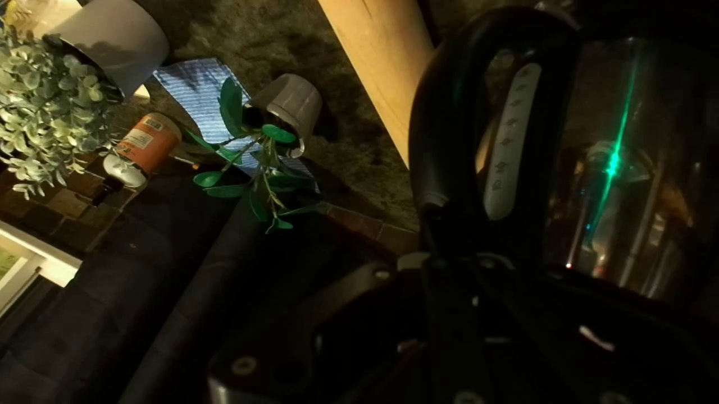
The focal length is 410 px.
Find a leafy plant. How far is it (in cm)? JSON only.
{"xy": [58, 99], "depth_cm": 41.8}
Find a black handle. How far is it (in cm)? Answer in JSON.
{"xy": [450, 108], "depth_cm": 16.9}
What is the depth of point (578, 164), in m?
0.22
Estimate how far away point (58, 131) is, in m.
0.43
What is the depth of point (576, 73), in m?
0.23
